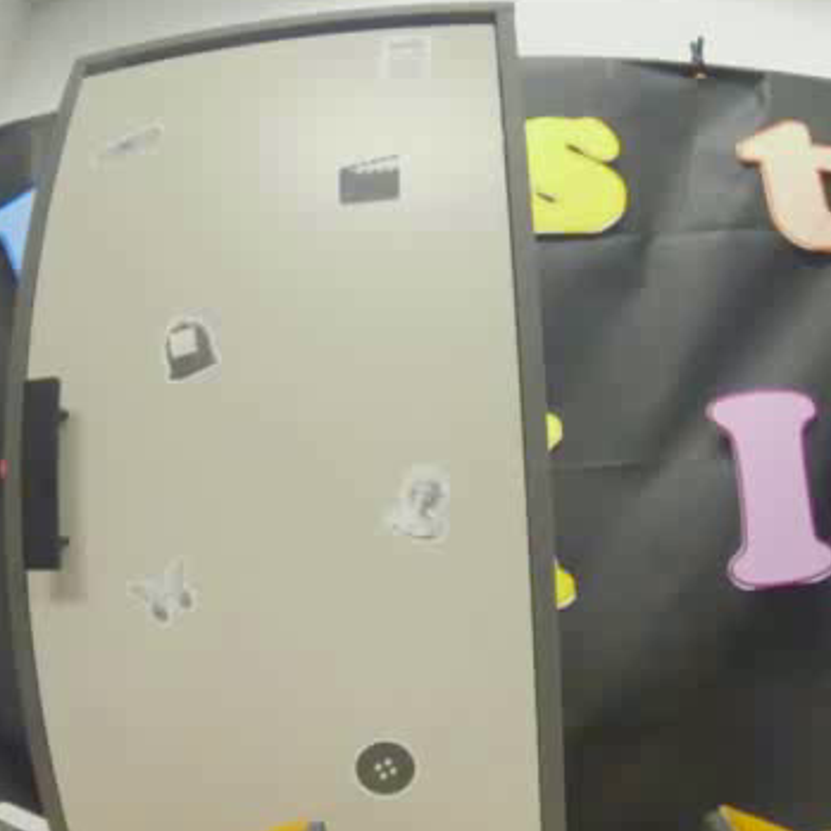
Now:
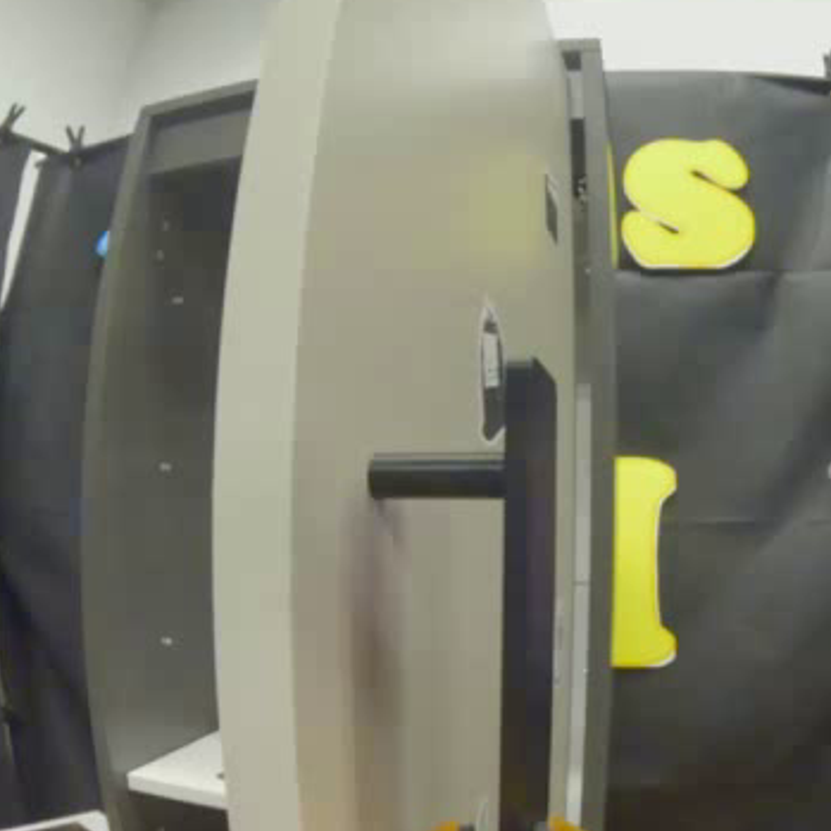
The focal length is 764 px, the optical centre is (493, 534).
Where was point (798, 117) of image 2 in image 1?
[666, 98]
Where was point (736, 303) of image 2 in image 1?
[610, 264]
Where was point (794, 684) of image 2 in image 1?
[692, 617]
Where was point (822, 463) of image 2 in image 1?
[699, 406]
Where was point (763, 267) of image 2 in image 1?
[634, 231]
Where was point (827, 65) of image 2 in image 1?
[694, 51]
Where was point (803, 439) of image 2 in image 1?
[680, 386]
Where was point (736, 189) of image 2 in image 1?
[609, 161]
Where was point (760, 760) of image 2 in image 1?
[668, 697]
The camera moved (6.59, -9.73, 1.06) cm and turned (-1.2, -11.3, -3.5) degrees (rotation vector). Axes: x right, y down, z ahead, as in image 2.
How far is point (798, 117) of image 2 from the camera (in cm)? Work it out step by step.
In image 1: (666, 98)
Lens distortion: too large to triangulate
Estimated depth ≈ 101.4 cm
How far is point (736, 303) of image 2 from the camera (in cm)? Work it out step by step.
In image 1: (610, 264)
Lens distortion: too large to triangulate
Estimated depth ≈ 104.0 cm
